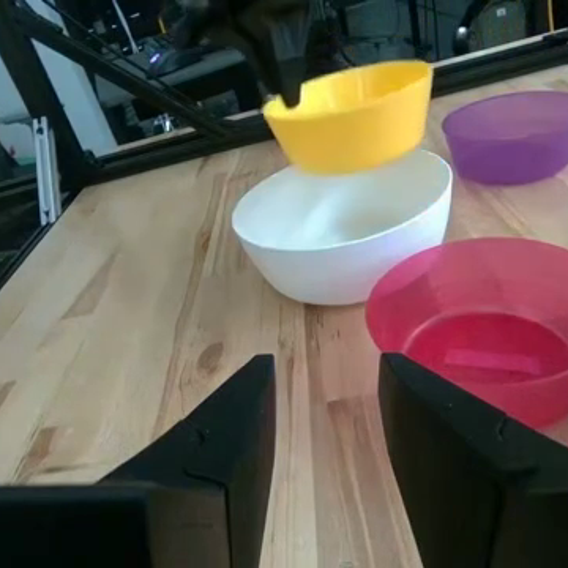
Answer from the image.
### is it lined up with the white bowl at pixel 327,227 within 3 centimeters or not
No.

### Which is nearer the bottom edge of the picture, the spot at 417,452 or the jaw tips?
The spot at 417,452 is closer to the bottom edge than the jaw tips.

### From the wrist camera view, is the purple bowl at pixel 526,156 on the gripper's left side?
No.

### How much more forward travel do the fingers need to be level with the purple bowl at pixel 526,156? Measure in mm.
Close to 324 millimeters.

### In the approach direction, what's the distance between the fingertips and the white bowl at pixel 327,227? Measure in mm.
About 324 millimeters.

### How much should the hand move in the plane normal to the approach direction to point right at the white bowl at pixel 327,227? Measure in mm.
Move 24 millimeters to the right and 50 millimeters down.

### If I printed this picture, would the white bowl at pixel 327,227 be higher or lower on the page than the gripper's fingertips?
The white bowl at pixel 327,227 is higher in the picture.

